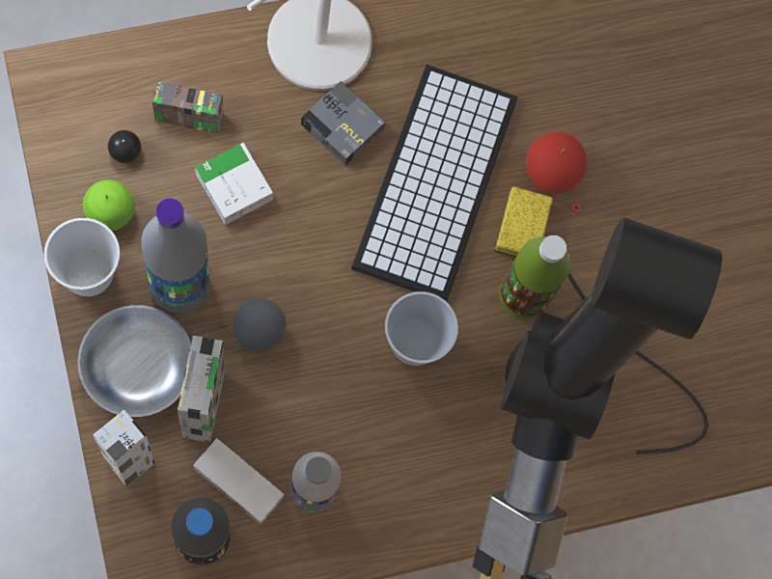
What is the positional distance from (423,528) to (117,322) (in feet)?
1.51

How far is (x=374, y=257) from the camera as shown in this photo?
2.09 meters

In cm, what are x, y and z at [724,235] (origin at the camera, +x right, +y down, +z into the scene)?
(44.8, -7.1, 215.6)

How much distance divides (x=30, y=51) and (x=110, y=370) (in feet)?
1.46

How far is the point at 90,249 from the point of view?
2073 mm

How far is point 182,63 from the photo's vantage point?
84.89 inches

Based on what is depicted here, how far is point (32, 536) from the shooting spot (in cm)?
261.3

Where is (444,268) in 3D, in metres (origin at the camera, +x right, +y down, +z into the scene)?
(0.075, -0.027, 2.093)

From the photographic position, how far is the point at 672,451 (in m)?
2.07

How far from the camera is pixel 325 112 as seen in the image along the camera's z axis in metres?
2.12

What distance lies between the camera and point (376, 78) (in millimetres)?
2174

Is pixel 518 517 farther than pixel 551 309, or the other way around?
pixel 551 309

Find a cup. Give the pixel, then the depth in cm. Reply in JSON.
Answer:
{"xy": [421, 328], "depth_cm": 208.3}

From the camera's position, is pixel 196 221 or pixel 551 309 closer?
pixel 196 221

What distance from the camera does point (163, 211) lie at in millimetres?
1785

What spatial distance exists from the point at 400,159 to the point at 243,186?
0.691 feet

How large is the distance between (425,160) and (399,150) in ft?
0.12

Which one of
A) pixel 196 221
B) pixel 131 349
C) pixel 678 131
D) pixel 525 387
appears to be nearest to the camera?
pixel 525 387
